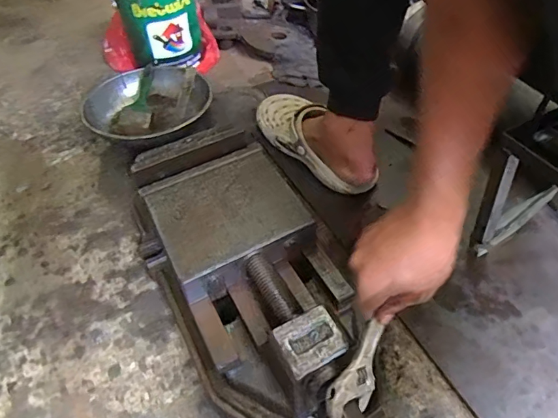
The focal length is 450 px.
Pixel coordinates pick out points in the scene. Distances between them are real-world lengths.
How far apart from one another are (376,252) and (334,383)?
0.425 feet

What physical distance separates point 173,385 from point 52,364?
163 mm

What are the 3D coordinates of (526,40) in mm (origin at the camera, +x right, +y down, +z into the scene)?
(183, -125, 320)

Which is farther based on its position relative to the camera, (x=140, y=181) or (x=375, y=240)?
(x=140, y=181)

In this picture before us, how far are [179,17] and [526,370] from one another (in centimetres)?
90.2

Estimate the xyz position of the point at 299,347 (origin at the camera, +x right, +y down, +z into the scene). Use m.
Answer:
(0.021, 0.133, 0.459)

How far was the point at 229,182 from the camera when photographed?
629 millimetres

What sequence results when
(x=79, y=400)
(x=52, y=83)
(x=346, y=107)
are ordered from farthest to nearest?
(x=52, y=83), (x=346, y=107), (x=79, y=400)

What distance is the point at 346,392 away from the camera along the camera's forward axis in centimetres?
42.8

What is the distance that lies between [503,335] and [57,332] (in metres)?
0.579

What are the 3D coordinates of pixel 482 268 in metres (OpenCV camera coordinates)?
(0.288, 0.082, 0.644)

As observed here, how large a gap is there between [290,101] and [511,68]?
55.1 cm

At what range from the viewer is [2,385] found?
597 millimetres

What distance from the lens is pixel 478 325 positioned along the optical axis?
58.8 centimetres

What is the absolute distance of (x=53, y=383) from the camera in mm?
592

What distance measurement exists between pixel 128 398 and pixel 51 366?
0.116 metres

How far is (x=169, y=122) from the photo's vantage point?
96.1 cm

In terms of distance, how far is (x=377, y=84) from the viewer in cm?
62.3

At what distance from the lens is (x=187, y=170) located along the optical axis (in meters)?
0.658

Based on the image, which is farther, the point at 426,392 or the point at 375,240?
the point at 426,392

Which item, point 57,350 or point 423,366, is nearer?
point 423,366

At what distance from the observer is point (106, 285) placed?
682mm

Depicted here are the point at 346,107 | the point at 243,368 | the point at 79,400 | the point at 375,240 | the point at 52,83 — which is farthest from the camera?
the point at 52,83
